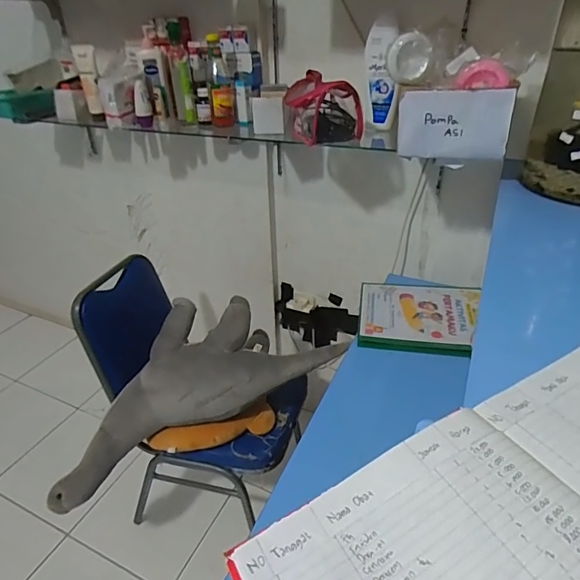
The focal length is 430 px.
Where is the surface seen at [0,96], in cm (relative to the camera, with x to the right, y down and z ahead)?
(-97.5, -65.1, 144.6)

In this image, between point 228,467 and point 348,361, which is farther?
point 228,467

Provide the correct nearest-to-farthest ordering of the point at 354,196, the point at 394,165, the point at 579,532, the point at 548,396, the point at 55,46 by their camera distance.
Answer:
the point at 579,532 → the point at 548,396 → the point at 394,165 → the point at 354,196 → the point at 55,46

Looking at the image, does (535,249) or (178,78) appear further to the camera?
(178,78)

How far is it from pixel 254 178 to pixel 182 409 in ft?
2.407

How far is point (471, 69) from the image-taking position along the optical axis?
73.0 centimetres

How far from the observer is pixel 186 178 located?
58.65 inches

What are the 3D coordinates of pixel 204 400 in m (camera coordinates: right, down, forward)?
(-0.207, 0.265, 1.034)

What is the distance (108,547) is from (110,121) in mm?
1322

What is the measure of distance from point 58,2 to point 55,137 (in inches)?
19.99

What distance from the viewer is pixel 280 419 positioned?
3.750ft

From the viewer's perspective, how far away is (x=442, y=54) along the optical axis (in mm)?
956

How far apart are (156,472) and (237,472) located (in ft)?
0.911

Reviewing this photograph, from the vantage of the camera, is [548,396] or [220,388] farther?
[220,388]

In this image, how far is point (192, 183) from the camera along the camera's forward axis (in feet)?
4.899

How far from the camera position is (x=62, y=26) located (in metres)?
1.570

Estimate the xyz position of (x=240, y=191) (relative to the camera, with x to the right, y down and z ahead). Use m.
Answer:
(-0.164, -0.325, 1.410)

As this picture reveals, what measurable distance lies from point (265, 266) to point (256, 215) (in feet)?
0.589

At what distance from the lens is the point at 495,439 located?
30.8 centimetres

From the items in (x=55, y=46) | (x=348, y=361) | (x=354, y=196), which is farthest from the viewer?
(x=55, y=46)

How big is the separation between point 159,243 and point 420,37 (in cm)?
126.1

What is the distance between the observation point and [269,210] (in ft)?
4.580

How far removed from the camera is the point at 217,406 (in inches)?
40.70
